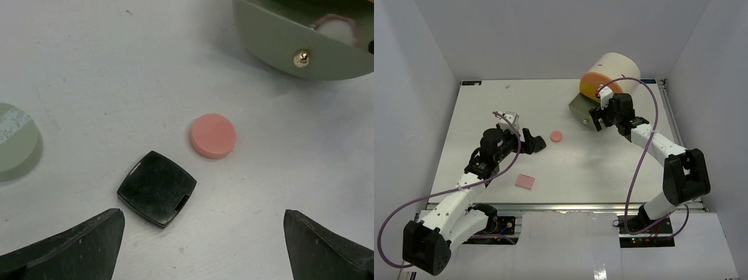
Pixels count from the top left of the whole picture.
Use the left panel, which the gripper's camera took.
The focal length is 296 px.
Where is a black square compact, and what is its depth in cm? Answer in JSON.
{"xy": [156, 188], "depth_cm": 31.1}
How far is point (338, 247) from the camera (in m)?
0.094
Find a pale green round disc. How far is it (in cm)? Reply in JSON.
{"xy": [5, 141], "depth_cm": 27.8}
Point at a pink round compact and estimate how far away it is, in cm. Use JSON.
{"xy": [212, 136], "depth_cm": 35.4}
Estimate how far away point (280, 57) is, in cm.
39.4
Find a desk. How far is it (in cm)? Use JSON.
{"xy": [91, 60], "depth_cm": 36.2}
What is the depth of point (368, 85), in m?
0.482
